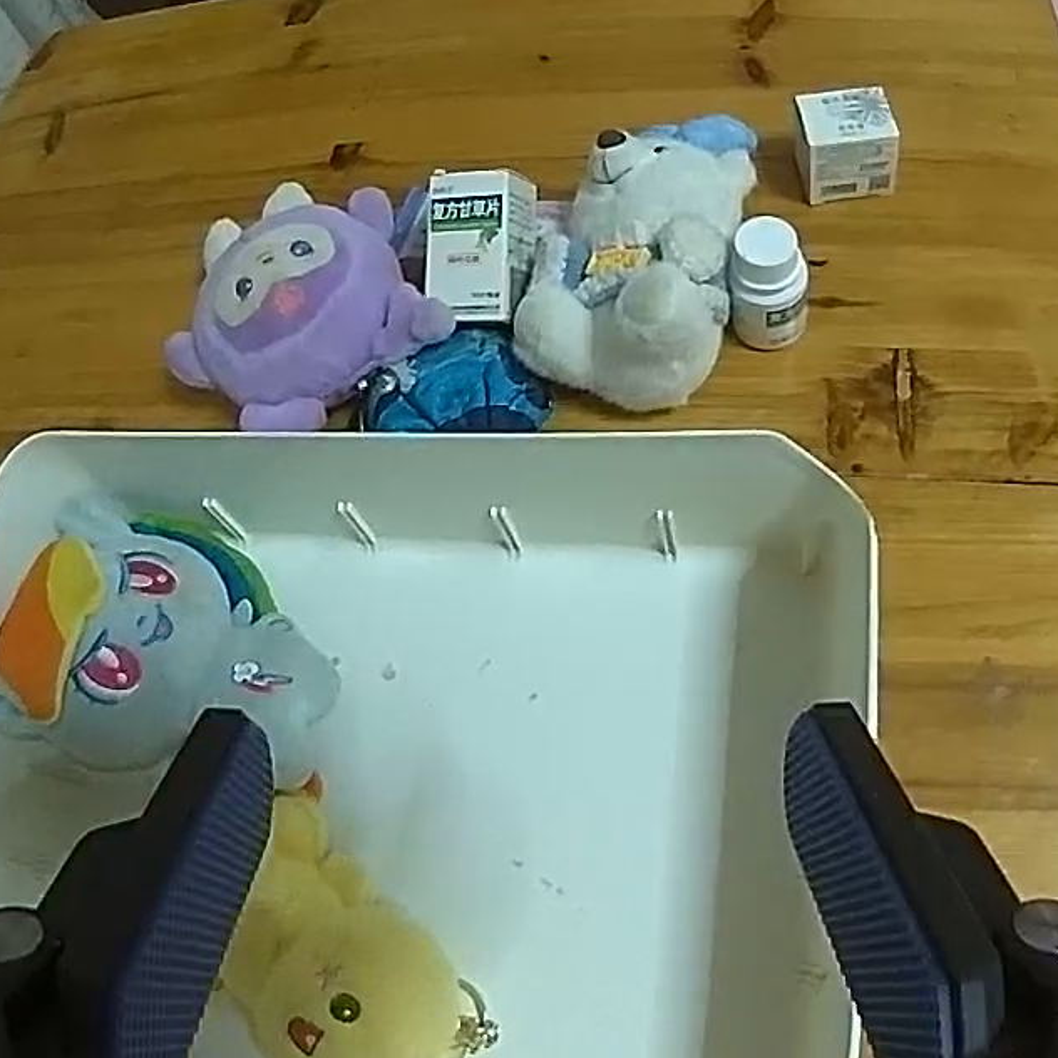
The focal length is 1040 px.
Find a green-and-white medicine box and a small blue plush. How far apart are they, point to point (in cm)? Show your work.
Green-and-white medicine box: at (479, 245), depth ≈ 39.6 cm
Small blue plush: at (456, 389), depth ≈ 39.3 cm
Gap across the image ≈ 5.7 cm
Depth gap = 39.6 - 39.3 = 0.3 cm
Distance = sqrt(gap across the image^2 + depth gap^2) = sqrt(5.7^2 + 0.3^2) = 5.7 cm
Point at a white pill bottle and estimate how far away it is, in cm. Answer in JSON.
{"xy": [769, 280], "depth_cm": 37.1}
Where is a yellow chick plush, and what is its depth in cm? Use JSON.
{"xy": [347, 983], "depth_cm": 27.7}
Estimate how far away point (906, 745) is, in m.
0.332
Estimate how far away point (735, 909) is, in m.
0.318
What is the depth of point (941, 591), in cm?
35.2
